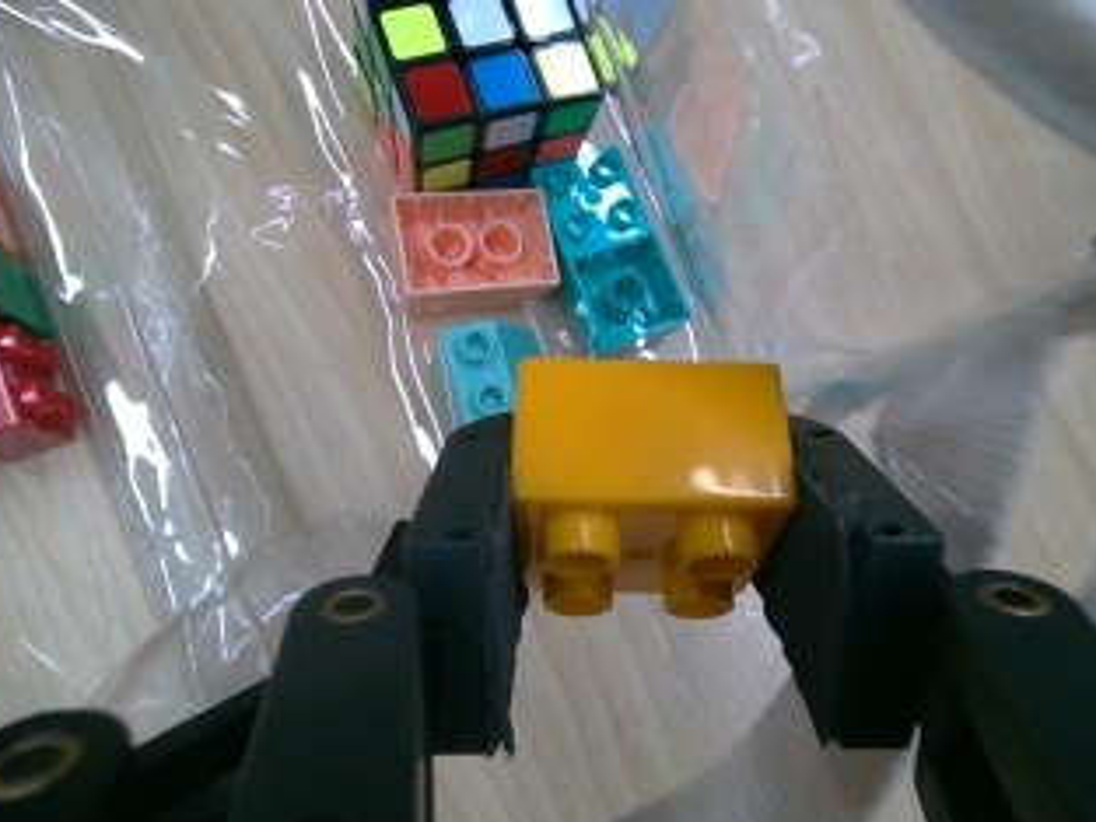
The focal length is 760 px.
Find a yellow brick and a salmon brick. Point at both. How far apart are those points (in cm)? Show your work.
Yellow brick: pixel (649, 459), depth ≈ 8.3 cm
Salmon brick: pixel (474, 250), depth ≈ 22.8 cm
Difference in the image plane ≈ 6.8 cm
Depth difference = 22.8 - 8.3 = 14.5 cm
Straight-line distance = √(difference in the image plane² + depth difference²) = √(6.8² + 14.5²) = 16.0 cm
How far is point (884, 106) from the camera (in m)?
0.300
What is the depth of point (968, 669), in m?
0.063
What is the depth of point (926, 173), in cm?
30.0
